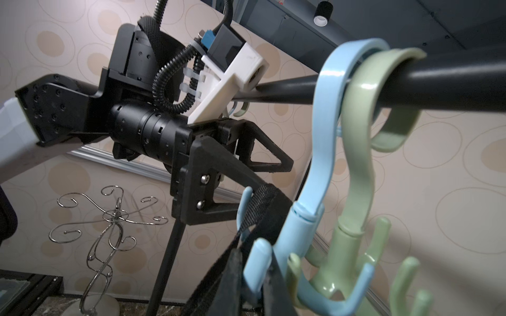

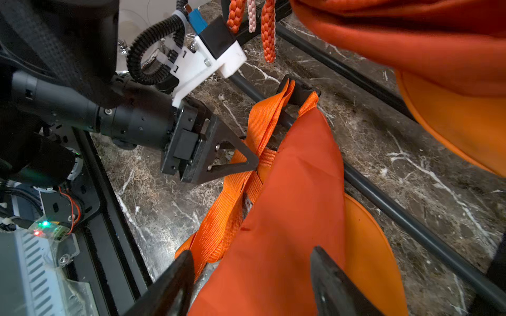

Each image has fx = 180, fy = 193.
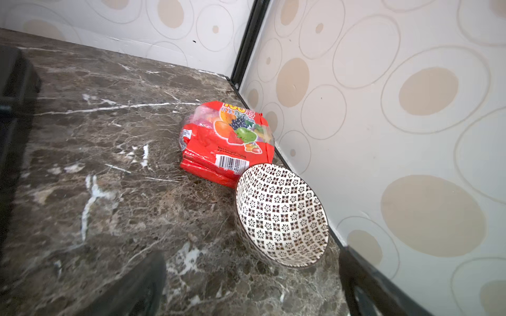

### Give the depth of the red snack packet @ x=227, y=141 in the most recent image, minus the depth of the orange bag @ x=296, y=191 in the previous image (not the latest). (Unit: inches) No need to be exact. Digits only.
2

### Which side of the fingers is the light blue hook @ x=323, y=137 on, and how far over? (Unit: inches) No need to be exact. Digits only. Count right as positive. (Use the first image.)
1

